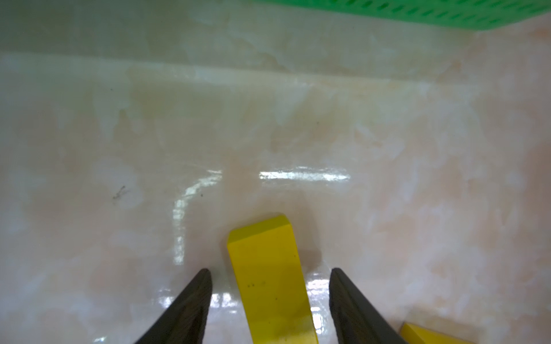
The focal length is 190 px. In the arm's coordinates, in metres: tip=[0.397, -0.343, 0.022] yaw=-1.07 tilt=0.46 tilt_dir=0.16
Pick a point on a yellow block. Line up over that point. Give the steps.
Yellow block: at (262, 238)
Spot straight below the gripper: (272, 277)
Offset right in the image ≈ -0.006 m
Offset up in the image ≈ 0.022 m
Image right, in the arm's axes = (cos(yaw), sin(yaw)) = (cos(-1.07), sin(-1.07)) = (0.480, -0.877)
Image up, in the arm's axes = (-sin(yaw), cos(yaw)) = (0.877, 0.480)
Move = offset right × image right + offset up × image up = -0.006 × (0.480, -0.877) + 0.022 × (0.877, 0.480) = (0.016, 0.016) m
Target = tip + move = (0.397, -0.343) + (0.016, 0.016) = (0.413, -0.327) m
Distance to move = √(0.016² + 0.016²) = 0.023 m
Lined up before moving (within 0.02 m)? 0.023 ≥ 0.02, so no
